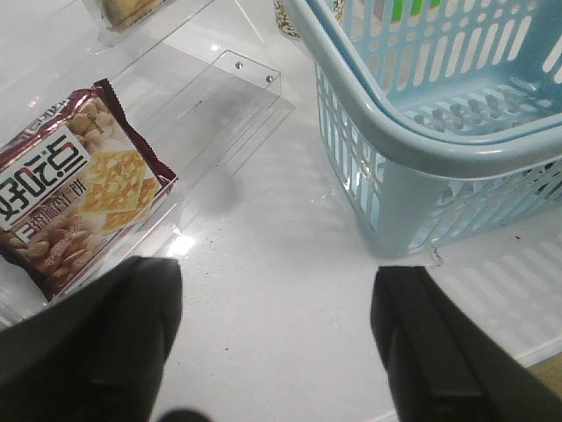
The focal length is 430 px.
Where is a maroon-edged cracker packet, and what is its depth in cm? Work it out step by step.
Position in the image: (82, 178)
Opposite edges: (24, 129), (113, 239)
Size in the image = √((113 - 24)² + (239 - 129)²) = 141 px
True size ≈ 11.3 cm
Distance = focal length · true size / size in the image = 430 · 11.3 / 141 = 34.5 cm
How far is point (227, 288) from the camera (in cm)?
37.5
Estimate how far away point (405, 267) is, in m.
0.107
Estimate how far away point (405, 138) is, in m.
0.221
